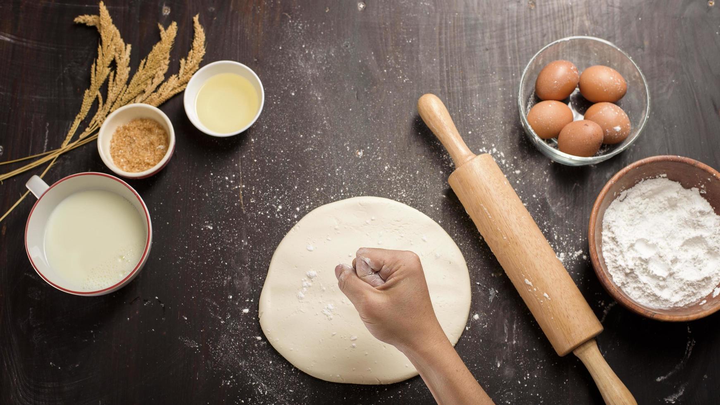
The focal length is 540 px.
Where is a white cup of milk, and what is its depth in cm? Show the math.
Pixel: (87, 232)
Edge pixels: (31, 210), (146, 257)
Apparent size = √((146 - 31)² + (257 - 210)²) = 124 px
Real size ≈ 13.5 cm
Distance from the camera = focal length × real size / apparent size = 540 × 13.5 / 124 = 58.8 cm
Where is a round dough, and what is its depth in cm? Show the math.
Pixel: (325, 307)
Edge pixels: (268, 339), (449, 235)
Apparent size = √((449 - 268)² + (339 - 235)²) = 209 px
Real size ≈ 23.4 cm
Distance from the camera = focal length × real size / apparent size = 540 × 23.4 / 209 = 60.5 cm
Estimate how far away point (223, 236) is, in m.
0.621
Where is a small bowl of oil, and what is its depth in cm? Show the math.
Pixel: (224, 98)
Edge pixels: (185, 112), (262, 85)
Apparent size = √((262 - 185)² + (112 - 85)²) = 82 px
Real size ≈ 9.4 cm
Distance from the camera = focal length × real size / apparent size = 540 × 9.4 / 82 = 61.9 cm
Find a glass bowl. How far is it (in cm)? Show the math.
Pixel: (577, 101)
Edge pixels: (520, 84), (649, 100)
Apparent size = √((649 - 520)² + (100 - 84)²) = 130 px
Real size ≈ 14.8 cm
Distance from the camera = focal length × real size / apparent size = 540 × 14.8 / 130 = 61.5 cm
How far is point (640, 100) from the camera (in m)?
0.616
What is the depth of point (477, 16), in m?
0.645
